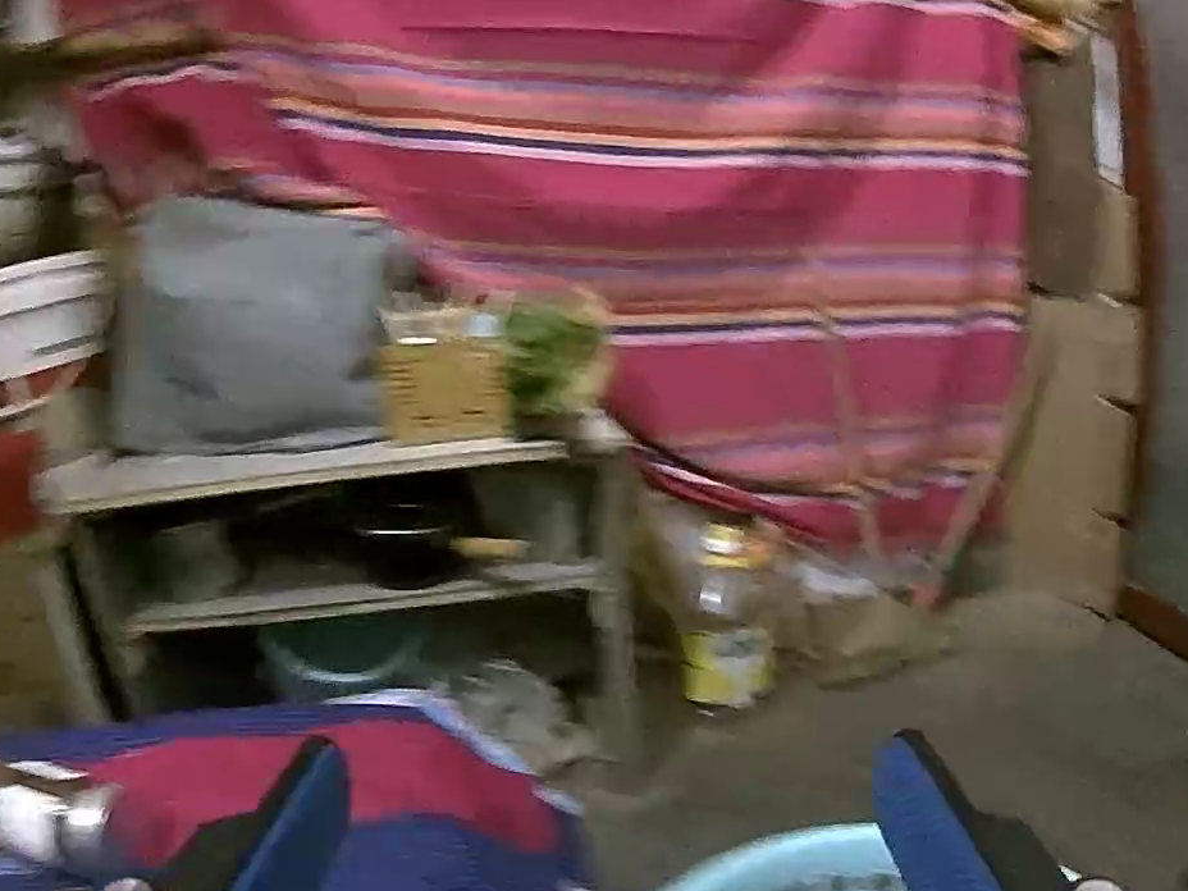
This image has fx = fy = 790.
| the small box span across | 166 mm |
| farther one between the small box and the yellow bottle | the yellow bottle |
| est. distance the grey shelf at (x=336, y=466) to the grey cushion at (x=248, y=324) | 235 mm |
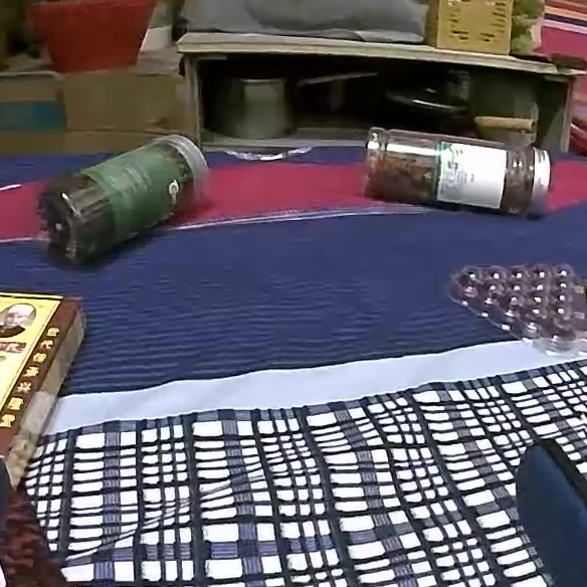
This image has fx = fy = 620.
| the dark green-labelled jar at (x=124, y=197) span across | 58 mm |
| farther one between the low cabinet and the cloth-covered table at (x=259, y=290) | the low cabinet |
| est. distance the white-labelled jar at (x=455, y=172) to the cloth-covered table | 201 mm |
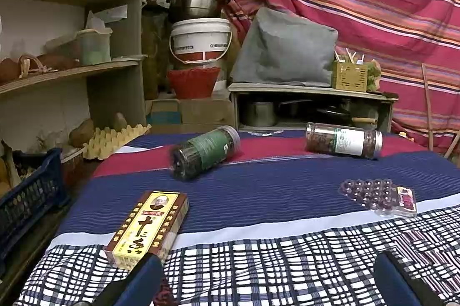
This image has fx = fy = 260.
| the green-labelled jar at (x=205, y=152) span across | 57 mm |
| farther one between the white-labelled jar at (x=343, y=139) and the cloth-covered table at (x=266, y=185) | the white-labelled jar |
| est. distance the cloth-covered table to the green-labelled jar at (x=205, y=152) | 111 mm |
